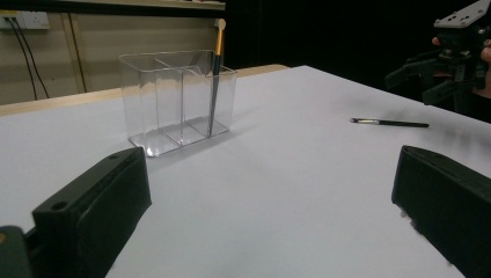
Could you tell me whether the organizer at (x=170, y=83) would fit into a gap 0.3 metres wide? Yes
